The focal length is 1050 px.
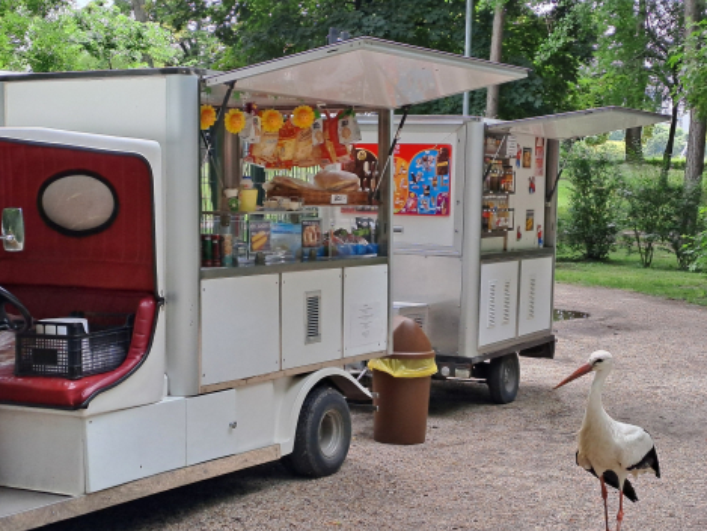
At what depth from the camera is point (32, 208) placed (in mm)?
6119

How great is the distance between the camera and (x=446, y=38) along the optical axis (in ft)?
80.0

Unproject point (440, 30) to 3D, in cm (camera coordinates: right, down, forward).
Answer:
(201, -540, 2410)

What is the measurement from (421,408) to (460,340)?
1486 mm

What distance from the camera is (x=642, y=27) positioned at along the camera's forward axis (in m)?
29.7

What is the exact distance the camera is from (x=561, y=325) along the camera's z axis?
15.1 meters

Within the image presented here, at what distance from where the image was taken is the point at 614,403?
999cm

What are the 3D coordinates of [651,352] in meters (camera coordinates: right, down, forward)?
(3.72, 1.08, 12.97)

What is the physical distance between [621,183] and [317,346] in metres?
18.6

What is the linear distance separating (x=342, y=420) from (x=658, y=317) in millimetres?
9956

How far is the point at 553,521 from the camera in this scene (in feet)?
20.3

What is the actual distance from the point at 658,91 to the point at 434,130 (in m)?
26.1

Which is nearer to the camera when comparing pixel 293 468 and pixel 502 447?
pixel 293 468

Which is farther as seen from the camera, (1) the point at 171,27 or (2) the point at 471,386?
(1) the point at 171,27

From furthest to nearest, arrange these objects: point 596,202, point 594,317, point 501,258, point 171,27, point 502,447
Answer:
point 171,27, point 596,202, point 594,317, point 501,258, point 502,447

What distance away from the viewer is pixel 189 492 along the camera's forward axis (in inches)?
262

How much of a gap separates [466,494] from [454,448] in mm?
1318

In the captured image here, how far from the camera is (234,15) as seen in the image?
27772 mm

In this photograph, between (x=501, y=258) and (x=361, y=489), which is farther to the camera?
(x=501, y=258)

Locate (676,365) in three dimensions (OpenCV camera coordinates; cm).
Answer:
(374, 116, 1208)

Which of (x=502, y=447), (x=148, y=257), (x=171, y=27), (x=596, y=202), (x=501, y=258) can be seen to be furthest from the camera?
(x=171, y=27)

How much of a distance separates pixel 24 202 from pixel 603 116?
17.9 ft

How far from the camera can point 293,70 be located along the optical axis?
20.2 ft
